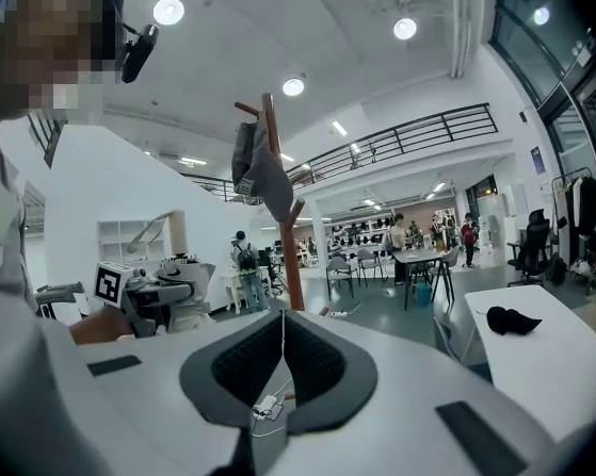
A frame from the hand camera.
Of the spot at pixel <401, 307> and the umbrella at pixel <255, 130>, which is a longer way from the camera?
Can't see any umbrella.

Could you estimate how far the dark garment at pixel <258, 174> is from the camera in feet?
About 1.0 feet.

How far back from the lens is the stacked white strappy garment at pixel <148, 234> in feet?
Not in the image.

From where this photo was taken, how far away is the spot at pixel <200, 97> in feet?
About 10.7 feet.

